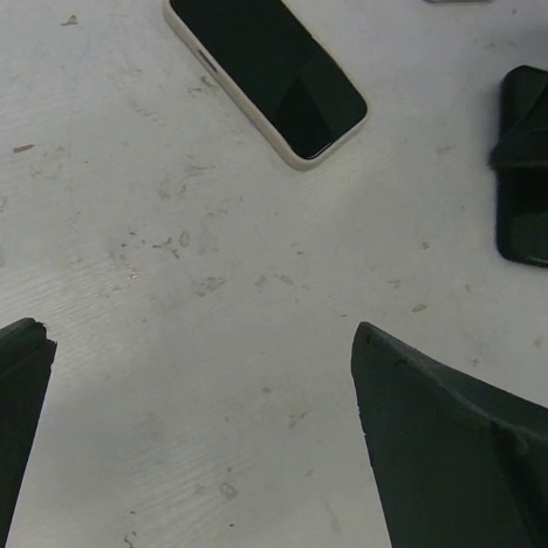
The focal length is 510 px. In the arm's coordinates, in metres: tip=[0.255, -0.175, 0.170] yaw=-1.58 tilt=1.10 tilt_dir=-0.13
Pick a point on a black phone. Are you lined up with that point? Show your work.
Black phone: pixel (283, 80)
Where the gripper would land if it went straight down: (146, 353)
Gap right in the image ≈ 0.082 m
Gap up in the image ≈ 0.181 m
Image right, in the arm's axes = (cos(yaw), sin(yaw)) = (cos(-1.58), sin(-1.58)) = (-0.009, -1.000)
Image up, in the arm's axes = (-sin(yaw), cos(yaw)) = (1.000, -0.009)
Move = gap right × image right + gap up × image up = 0.082 × (-0.009, -1.000) + 0.181 × (1.000, -0.009) = (0.180, -0.084) m
New position = tip + move = (0.255, -0.175) + (0.180, -0.084) = (0.435, -0.259) m
Distance to move = √(0.180² + (-0.084)²) = 0.199 m
Lined up (within 0.02 m)? 0.199 ≥ 0.02, so no
